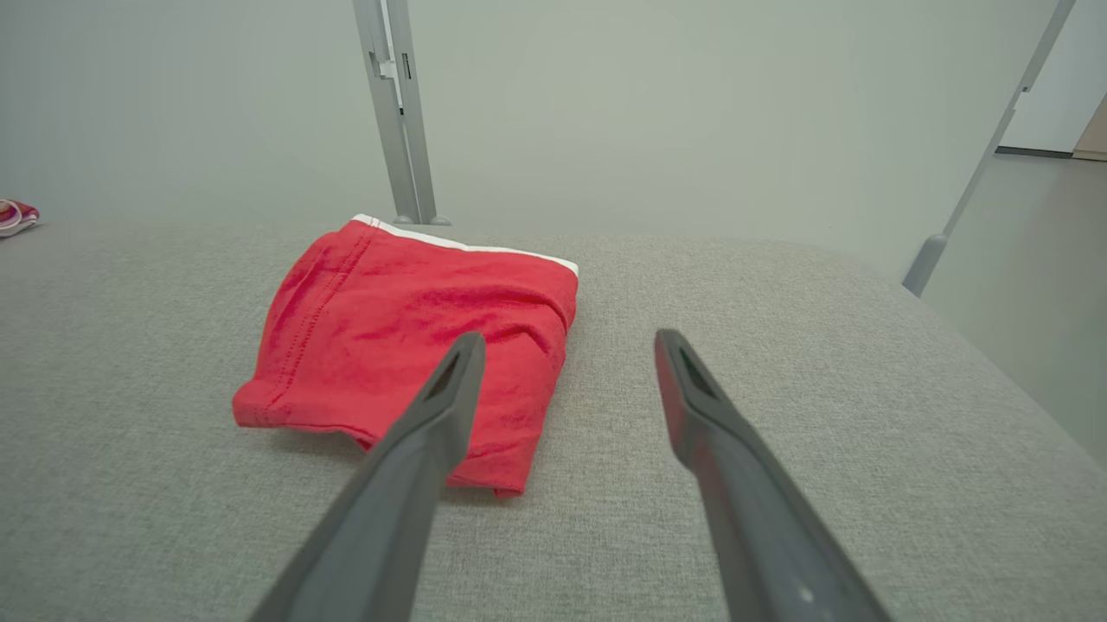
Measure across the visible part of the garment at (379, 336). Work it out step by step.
Real size ≈ 15.3 cm
Edges: (271, 305), (554, 386)
Size in pixels = √((554 - 271)² + (386 - 305)²) = 294 px
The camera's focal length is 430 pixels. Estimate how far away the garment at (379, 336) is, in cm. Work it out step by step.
Distance = focal length × real size / size in pixels = 430 × 15.3 / 294 = 22.4 cm
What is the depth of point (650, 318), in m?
0.304
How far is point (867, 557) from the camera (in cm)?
17.8
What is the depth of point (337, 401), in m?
0.194
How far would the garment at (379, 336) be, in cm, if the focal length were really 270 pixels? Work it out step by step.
Distance = focal length × real size / size in pixels = 270 × 15.3 / 294 = 14.1 cm
